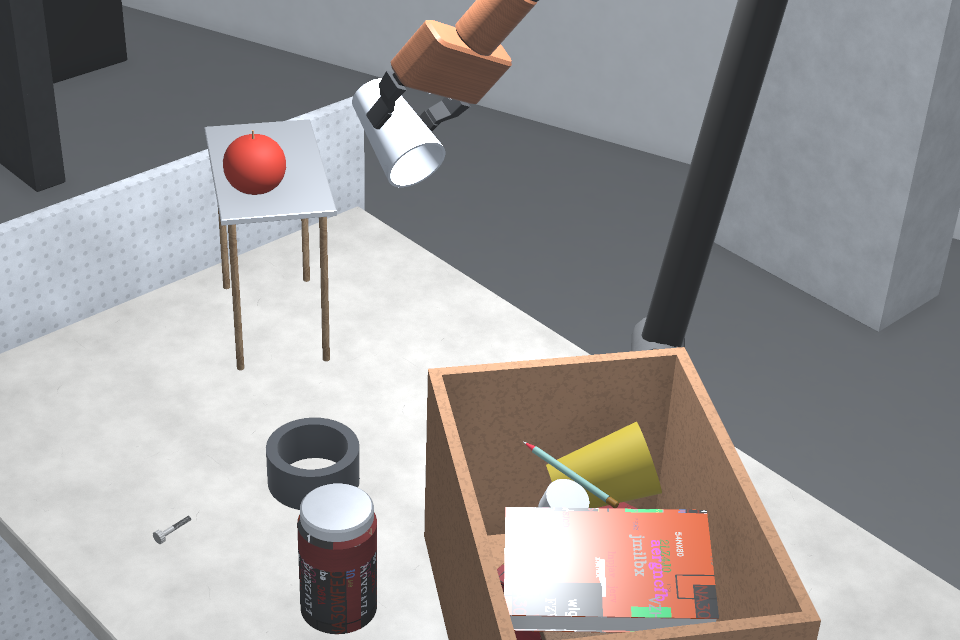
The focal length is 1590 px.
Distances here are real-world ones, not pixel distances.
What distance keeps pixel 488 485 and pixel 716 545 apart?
10.02 inches

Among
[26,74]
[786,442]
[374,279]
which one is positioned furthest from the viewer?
[26,74]

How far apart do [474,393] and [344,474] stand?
0.211 metres

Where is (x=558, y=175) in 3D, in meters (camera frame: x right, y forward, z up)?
(0.195, 3.946, 0.359)

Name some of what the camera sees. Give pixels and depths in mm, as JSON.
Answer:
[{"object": "jar", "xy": [337, 558], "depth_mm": 1484}, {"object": "bolt", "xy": [161, 535], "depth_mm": 1637}]

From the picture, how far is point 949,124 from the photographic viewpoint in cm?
321.6

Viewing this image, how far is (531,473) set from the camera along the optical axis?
1630 mm

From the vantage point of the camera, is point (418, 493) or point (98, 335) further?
point (98, 335)

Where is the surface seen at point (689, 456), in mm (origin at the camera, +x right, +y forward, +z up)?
(206, 1561, -134)

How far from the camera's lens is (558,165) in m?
3.987

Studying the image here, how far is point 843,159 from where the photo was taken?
3327 millimetres

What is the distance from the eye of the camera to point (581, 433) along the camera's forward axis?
1.612 meters

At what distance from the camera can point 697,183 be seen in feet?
5.303

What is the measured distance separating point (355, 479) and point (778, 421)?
1628 mm

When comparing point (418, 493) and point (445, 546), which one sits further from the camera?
point (418, 493)

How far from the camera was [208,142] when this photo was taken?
189.3 centimetres

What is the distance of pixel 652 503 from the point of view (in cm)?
168.7

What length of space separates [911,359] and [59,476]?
83.96 inches
